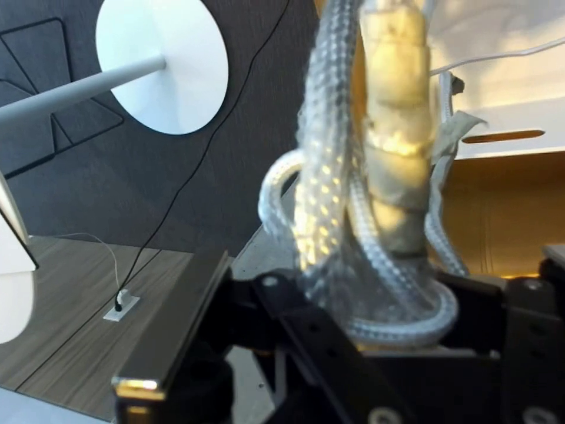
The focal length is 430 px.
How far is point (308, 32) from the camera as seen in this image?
1.34 m

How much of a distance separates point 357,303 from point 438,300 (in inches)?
0.91

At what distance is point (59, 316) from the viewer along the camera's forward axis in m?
1.80

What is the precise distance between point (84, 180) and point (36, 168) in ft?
1.00

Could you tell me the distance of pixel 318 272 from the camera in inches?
5.02

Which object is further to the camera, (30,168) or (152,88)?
(30,168)

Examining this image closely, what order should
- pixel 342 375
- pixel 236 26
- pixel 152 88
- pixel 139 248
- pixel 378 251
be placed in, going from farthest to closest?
pixel 139 248 > pixel 152 88 > pixel 236 26 > pixel 378 251 > pixel 342 375

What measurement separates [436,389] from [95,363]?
168.9cm

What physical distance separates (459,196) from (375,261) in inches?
22.34

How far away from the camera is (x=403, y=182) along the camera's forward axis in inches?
5.18

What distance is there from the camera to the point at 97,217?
7.078 feet

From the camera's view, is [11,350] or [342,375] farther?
[11,350]

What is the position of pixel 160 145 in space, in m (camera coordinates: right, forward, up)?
(-0.505, 1.795, 0.278)

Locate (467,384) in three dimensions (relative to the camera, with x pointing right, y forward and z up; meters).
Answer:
(0.038, 0.088, -0.035)

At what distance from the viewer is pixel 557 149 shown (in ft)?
1.64

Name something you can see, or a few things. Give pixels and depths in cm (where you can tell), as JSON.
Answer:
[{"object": "basket", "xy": [544, 83], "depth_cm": 62.2}, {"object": "rope", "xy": [370, 233]}]

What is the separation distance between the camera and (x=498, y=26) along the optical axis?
60.9 cm

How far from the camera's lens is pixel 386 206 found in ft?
0.44
